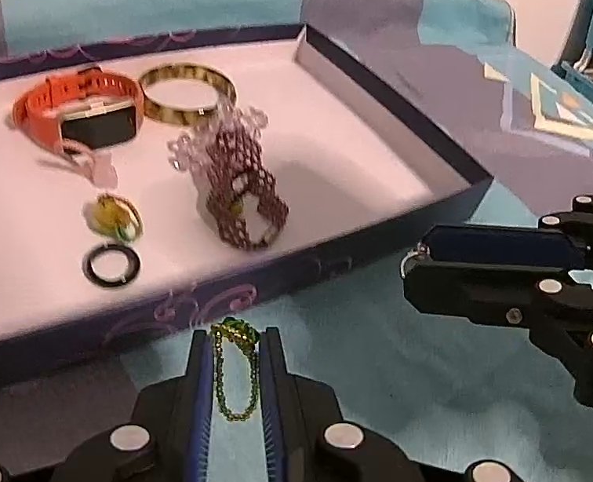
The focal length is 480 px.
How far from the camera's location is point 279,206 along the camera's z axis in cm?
23.3

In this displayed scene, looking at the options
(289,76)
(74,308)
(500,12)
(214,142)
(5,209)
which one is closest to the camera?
(74,308)

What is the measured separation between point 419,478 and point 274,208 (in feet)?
0.558

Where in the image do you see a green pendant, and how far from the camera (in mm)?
(115, 217), 194 mm

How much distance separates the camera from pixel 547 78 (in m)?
0.483

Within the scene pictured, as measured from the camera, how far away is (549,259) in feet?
0.504

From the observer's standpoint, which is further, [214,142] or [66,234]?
[214,142]

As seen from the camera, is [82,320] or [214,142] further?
[214,142]

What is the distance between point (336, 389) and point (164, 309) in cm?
7.1

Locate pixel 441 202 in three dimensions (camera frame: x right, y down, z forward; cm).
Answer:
(6.8, -1.8, 21.9)

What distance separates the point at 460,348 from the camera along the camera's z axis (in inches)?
7.97

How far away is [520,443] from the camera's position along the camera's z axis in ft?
0.573

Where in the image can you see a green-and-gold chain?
(234, 366)

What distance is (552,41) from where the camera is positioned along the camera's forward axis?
761mm

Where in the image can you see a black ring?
(111, 264)

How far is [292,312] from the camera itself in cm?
19.7

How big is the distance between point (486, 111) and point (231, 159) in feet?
0.817

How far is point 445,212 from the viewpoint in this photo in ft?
0.761

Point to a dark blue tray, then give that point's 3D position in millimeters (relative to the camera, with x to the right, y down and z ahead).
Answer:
[41, 366], at (-84, 43, 142)

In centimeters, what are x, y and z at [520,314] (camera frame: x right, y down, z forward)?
(6.8, 2.2, 13.4)

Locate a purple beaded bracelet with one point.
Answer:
(241, 193)

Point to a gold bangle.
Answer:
(185,93)

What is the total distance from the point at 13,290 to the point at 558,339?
191 millimetres
